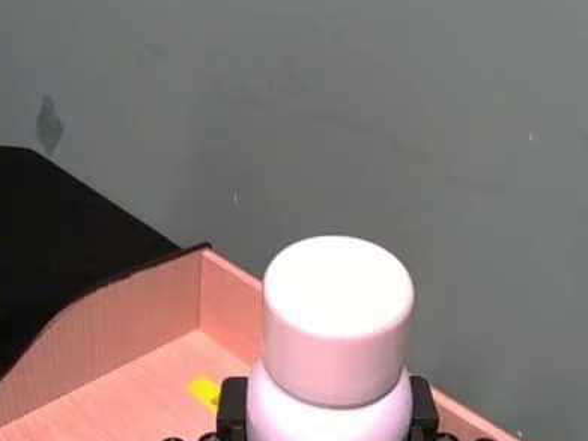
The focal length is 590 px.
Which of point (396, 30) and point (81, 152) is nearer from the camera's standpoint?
point (396, 30)

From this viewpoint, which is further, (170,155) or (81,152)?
(81,152)

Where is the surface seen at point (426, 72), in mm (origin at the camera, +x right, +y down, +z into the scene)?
(85, -94, 377)

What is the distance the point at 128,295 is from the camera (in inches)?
11.93

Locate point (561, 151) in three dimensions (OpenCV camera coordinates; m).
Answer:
(0.152, -0.039, 0.334)

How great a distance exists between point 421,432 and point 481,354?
281 mm

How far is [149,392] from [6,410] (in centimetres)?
6.7

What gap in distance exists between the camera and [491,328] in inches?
15.59

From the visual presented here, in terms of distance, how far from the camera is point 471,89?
36.0cm

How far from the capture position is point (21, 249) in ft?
1.862

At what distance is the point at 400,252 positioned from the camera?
429 mm

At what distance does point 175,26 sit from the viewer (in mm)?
528

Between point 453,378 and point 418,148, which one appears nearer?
point 418,148

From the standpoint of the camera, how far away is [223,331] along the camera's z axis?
0.339 meters

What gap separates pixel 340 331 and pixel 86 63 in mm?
607

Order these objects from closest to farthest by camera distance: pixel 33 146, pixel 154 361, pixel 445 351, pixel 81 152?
pixel 154 361 → pixel 445 351 → pixel 81 152 → pixel 33 146

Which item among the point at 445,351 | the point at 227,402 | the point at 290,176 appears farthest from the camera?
the point at 290,176

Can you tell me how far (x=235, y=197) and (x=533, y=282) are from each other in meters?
0.271

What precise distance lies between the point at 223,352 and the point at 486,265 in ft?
0.586

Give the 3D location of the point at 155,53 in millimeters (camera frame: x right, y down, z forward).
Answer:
(-131, -158, 559)

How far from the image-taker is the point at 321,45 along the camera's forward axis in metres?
0.427

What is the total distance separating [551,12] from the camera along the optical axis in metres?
0.318

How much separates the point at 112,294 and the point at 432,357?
0.811ft
